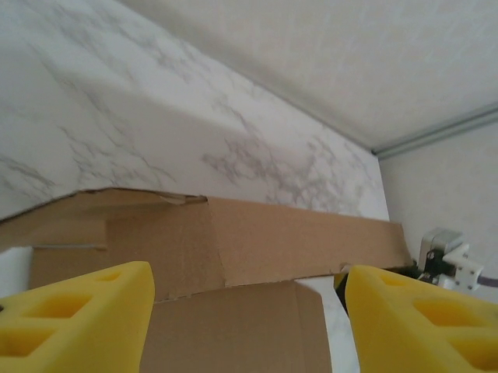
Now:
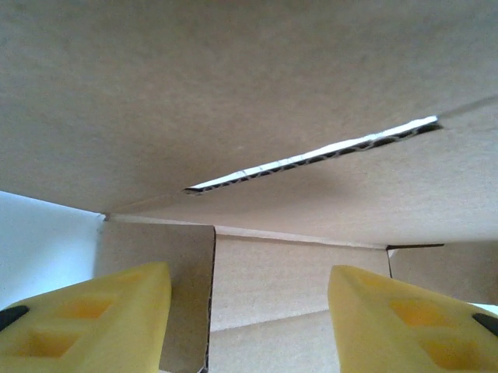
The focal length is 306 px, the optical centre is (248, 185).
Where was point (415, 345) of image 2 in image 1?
on the gripper
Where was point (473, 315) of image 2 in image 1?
on the gripper
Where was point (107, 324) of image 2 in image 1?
on the gripper
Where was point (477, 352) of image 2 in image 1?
on the gripper
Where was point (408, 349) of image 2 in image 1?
on the gripper
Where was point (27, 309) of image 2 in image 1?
on the gripper
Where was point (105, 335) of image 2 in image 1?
on the gripper
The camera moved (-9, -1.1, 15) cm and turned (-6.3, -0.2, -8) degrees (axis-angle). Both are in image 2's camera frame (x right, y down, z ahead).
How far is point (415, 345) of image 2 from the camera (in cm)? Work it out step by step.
Same point in image 1: it moves with the camera, so can't triangulate
Depth by eye ~ 5.5 cm
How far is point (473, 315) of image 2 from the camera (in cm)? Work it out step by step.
Same point in image 1: it moves with the camera, so can't triangulate
Depth by eye ~ 6.3 cm
